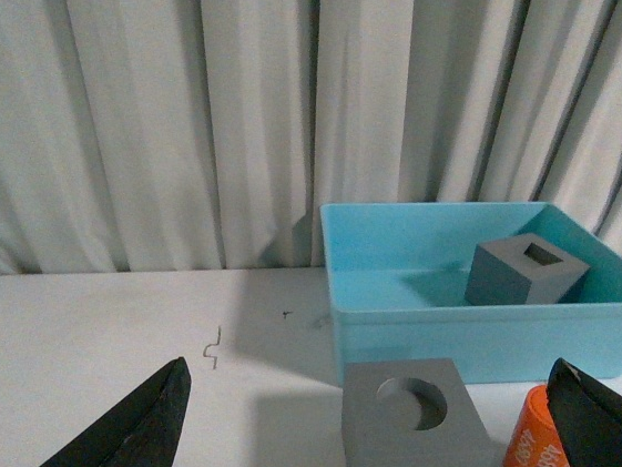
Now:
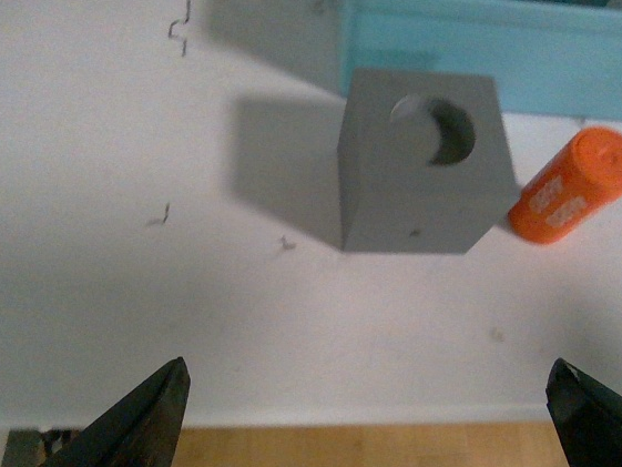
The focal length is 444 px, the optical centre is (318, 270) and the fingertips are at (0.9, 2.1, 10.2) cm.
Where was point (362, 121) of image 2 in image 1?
[354, 402]
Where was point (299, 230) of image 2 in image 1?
out of view
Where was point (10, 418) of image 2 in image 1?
out of view
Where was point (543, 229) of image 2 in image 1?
out of view
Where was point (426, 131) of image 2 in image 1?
[407, 404]
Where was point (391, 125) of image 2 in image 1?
[379, 403]
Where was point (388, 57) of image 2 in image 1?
[371, 353]
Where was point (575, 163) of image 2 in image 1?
[535, 415]
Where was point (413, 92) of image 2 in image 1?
[391, 376]
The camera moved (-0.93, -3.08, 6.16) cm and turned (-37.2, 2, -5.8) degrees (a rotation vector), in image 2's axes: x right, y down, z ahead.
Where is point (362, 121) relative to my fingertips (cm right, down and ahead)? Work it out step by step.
In image 1: (354, 402)
Lens distortion: small
With the camera's turn undone = (354, 402) rotated by (37.2, -2, 5.8) degrees = (340, 106)
Parallax in x = 340 - 362 = -22 px
Pixels from centre = 340 - 318 = 22 px
Depth = (focal length × move right - pixels from centre × move ahead) / parallax = (444 × (-0.93) - 22 × 6.16) / (-22) = (-412.92 - 135.52) / (-22) = -548.44 / (-22) = 24.9 cm
Right of the camera = (x - centre x) × depth / focal length = (362 - 318) × 24.9 / 444 = 2.5 cm
Down from the camera = (y - centre y) × depth / focal length = (121 - 270) × 24.9 / 444 = -8.4 cm
From the fingertips = (right, down, depth) - fingertips = (2.5, -8.4, 24.9) - (0.9, 2.1, 10.2) = (1.6, -10.5, 14.7) cm
Would the fingertips close on that exact spot? no
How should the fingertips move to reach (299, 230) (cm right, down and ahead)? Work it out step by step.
In image 1: out of view, so can't triangulate
Estimated depth ≈ 31.6 cm
Right of the camera = (x - centre x) × depth / focal length = (299 - 318) × 31.6 / 444 = -1.4 cm
Down from the camera = (y - centre y) × depth / focal length = (230 - 270) × 31.6 / 444 = -2.8 cm
From the fingertips = (right, down, depth) - fingertips = (-1.4, -2.8, 31.6) - (0.9, 2.1, 10.2) = (-2.3, -4.9, 21.4) cm
Would the fingertips close on that exact spot? no
